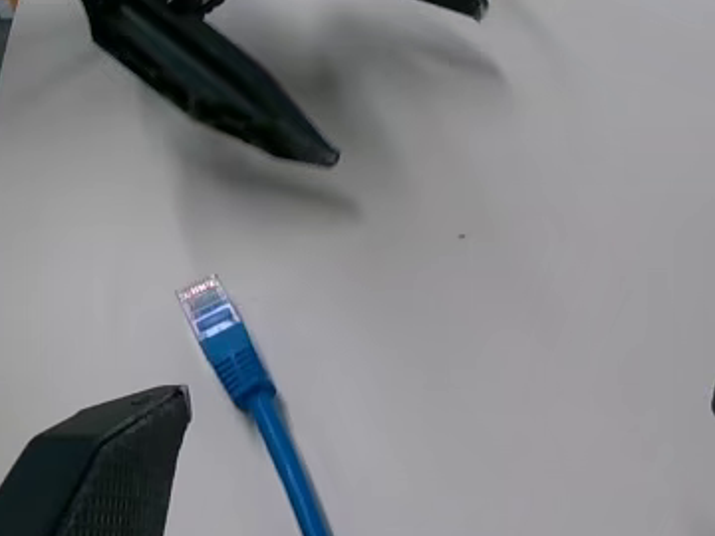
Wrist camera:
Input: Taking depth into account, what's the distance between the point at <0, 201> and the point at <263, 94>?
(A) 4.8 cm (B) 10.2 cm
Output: B
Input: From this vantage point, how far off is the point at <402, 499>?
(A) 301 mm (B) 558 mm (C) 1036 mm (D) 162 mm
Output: D
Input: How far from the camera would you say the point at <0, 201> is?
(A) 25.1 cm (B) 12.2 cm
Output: A
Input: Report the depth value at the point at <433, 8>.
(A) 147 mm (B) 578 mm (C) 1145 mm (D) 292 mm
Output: D
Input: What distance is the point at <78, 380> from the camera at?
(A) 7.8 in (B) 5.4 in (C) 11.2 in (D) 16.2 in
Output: A
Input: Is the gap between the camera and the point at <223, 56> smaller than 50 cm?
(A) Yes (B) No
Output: A
